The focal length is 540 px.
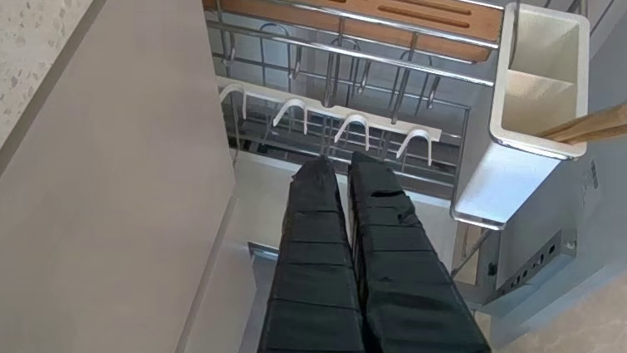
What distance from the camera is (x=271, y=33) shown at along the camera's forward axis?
1.817ft

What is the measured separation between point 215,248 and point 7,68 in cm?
40.8

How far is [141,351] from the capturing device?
1.197 ft

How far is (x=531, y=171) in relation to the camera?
488mm

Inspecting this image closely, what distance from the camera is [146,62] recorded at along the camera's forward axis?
0.953 ft

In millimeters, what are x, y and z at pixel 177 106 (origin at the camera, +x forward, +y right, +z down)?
(351, -89, -45)

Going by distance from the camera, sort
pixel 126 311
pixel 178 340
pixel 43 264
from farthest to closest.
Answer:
1. pixel 178 340
2. pixel 126 311
3. pixel 43 264

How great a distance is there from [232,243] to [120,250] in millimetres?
324

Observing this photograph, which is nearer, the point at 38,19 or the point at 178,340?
the point at 38,19

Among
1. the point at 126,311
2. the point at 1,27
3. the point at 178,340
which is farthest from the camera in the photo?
the point at 178,340

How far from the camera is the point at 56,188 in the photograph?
0.221 meters

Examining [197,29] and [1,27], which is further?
[197,29]

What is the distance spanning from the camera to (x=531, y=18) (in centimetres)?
52.4

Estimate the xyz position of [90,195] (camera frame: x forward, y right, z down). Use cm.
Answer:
(25.2, -10.6, 0.9)

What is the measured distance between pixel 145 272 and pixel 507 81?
349mm

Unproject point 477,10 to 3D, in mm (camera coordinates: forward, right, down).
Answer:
(525, 154, -157)

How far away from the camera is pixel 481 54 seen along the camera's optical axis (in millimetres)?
517

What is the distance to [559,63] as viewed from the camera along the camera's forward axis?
0.523m

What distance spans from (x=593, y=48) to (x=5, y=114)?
768 mm

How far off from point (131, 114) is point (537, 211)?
2.038 ft

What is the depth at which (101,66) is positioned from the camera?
0.240 m

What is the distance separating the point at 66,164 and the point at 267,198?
58.7 cm

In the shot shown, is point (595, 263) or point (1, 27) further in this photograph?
point (595, 263)
